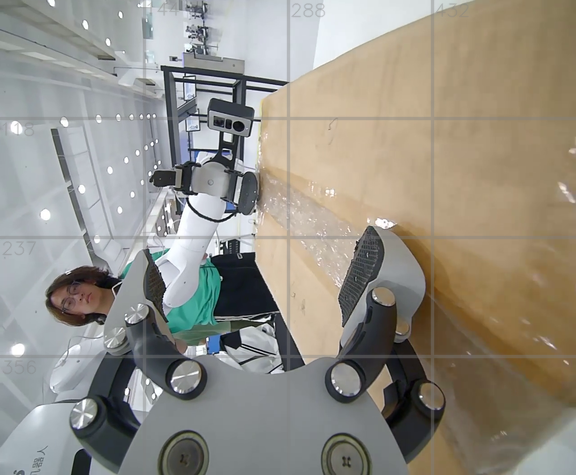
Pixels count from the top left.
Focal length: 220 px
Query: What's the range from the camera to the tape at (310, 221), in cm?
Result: Somewhere near 18.2 centimetres.
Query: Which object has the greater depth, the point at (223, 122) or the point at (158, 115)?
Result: the point at (158, 115)
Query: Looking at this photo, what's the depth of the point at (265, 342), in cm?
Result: It's 152.9 centimetres away.
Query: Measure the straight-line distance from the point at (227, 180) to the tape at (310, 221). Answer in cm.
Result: It comes to 18.7 centimetres.
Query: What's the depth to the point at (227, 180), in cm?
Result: Close to 32.4 centimetres.
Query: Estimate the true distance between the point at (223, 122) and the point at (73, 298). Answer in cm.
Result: roughly 95.9 centimetres
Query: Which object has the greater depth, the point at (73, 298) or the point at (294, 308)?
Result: Probably the point at (73, 298).
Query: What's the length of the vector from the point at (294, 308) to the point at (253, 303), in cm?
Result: I get 94.0 centimetres.
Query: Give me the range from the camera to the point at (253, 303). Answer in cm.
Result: It's 110.5 centimetres away.
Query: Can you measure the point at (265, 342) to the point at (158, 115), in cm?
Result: The distance is about 609.2 centimetres.
